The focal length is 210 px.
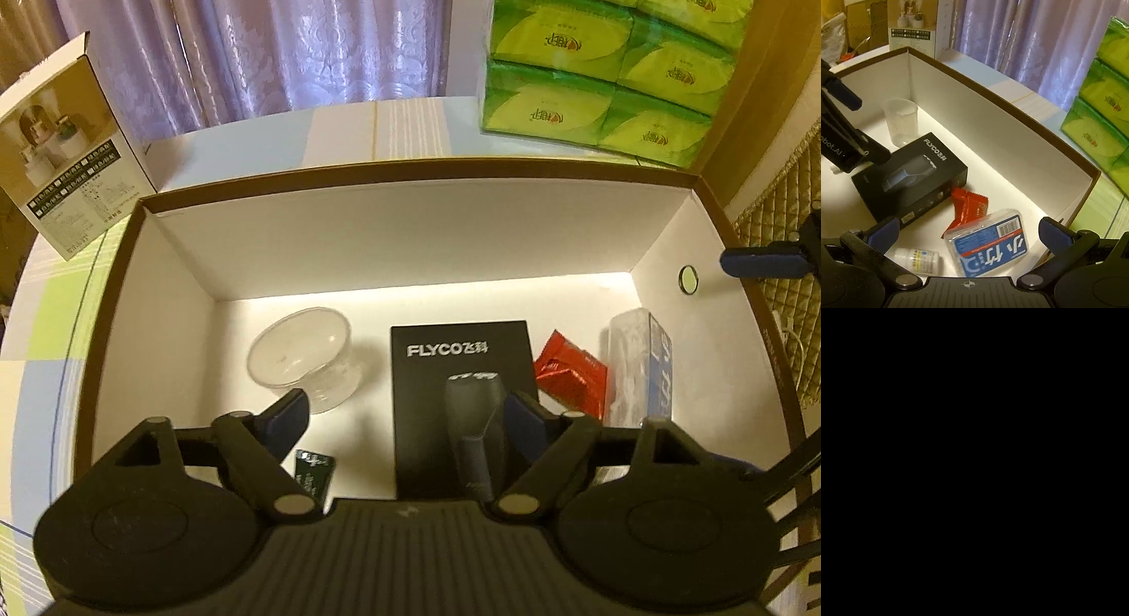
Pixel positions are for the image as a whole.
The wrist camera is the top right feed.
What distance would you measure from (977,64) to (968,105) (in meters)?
0.288

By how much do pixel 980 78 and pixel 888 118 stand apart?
26.3 cm

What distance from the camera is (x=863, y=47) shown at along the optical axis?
942 mm

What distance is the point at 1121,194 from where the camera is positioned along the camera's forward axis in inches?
12.34

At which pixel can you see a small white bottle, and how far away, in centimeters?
(918, 259), 19.3 centimeters

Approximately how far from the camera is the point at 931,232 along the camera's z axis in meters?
0.239

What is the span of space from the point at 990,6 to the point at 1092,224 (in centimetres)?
126.9

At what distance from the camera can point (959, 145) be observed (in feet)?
1.087

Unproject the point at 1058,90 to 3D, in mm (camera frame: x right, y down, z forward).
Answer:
(421, -324, 996)

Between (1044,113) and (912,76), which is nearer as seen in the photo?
(912,76)

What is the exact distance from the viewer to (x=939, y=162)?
10.02 inches

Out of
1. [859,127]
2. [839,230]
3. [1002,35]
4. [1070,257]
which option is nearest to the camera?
[1070,257]

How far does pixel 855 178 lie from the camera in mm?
223

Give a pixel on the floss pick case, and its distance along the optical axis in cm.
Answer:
[989,242], 20.3 cm

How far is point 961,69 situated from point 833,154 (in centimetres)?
43.5

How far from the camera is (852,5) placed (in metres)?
0.811

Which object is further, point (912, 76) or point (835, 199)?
point (912, 76)

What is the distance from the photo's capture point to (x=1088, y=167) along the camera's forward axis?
0.195m

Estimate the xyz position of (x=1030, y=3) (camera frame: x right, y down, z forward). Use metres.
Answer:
(0.269, -0.727, 0.818)
